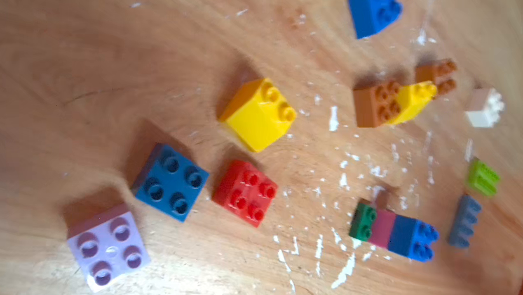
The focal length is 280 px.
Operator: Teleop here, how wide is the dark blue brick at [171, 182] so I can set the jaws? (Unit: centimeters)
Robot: Close to 3.3cm.
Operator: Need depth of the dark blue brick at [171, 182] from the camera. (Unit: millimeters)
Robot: The depth is 154mm.
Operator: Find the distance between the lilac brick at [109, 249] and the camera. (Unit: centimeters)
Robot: 14.1cm, roughly.
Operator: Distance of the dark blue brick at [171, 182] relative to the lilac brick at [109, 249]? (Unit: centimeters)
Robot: Straight line: 4.5cm.
